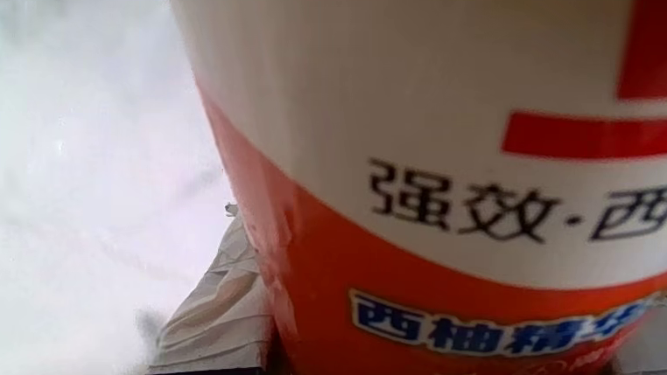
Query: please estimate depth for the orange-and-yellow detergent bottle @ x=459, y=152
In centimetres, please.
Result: 4.6 centimetres.
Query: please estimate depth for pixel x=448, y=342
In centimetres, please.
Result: 6.5 centimetres.
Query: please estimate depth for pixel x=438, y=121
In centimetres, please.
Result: 4.5 centimetres.
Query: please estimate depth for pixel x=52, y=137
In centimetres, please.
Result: 31.5 centimetres.
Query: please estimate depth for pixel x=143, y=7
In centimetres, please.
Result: 28.5 centimetres.
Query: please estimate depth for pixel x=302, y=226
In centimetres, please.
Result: 6.2 centimetres.
